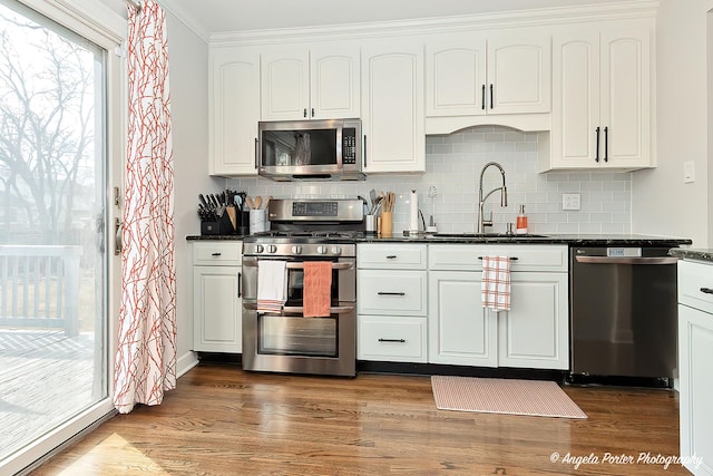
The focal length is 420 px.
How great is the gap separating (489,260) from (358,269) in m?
0.86

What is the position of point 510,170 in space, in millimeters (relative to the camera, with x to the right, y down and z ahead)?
(1222, -538, 3338)

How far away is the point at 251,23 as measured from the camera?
3150 millimetres

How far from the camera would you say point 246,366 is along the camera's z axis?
2930 millimetres

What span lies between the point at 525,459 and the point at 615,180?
2350 millimetres

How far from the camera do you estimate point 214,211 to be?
10.5 ft

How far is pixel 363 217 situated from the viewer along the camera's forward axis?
339cm

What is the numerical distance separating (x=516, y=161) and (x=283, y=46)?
6.66 ft

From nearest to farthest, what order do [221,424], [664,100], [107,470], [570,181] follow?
[107,470] → [221,424] → [664,100] → [570,181]

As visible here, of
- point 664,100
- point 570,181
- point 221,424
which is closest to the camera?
point 221,424

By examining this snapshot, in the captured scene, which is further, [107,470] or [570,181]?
[570,181]

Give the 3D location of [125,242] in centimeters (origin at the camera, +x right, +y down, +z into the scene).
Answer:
(-124, 2, 226)

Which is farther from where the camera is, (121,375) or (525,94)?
(525,94)

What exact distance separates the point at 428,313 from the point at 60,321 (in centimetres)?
206

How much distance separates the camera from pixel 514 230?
3.32 metres

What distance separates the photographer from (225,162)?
3.36m

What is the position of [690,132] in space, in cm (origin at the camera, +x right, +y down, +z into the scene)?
(198, -63, 250)

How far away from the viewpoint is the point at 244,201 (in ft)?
11.7

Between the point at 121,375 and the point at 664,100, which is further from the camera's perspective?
the point at 664,100

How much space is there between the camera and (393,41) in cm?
314

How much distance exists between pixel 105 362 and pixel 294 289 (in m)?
1.16

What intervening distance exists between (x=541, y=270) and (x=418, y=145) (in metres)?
1.23

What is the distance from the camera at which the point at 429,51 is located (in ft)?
10.2
